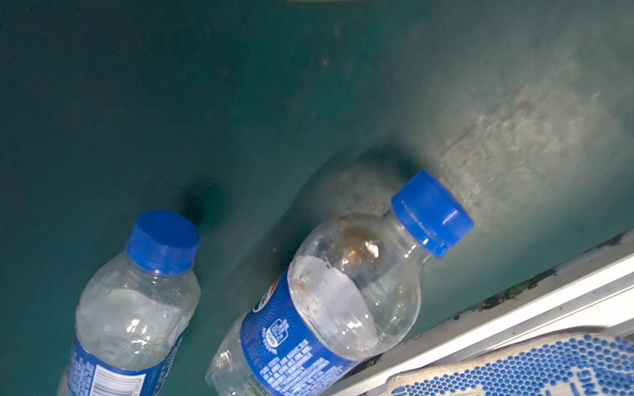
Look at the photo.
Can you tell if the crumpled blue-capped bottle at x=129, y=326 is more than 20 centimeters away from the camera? No
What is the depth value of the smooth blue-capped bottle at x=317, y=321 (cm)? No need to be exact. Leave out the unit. 12
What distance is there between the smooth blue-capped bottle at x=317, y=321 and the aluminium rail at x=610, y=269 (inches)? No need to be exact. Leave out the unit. 6
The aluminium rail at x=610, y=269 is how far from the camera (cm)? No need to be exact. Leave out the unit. 15
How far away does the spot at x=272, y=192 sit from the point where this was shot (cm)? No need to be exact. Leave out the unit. 17
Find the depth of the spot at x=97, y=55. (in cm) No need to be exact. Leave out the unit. 16
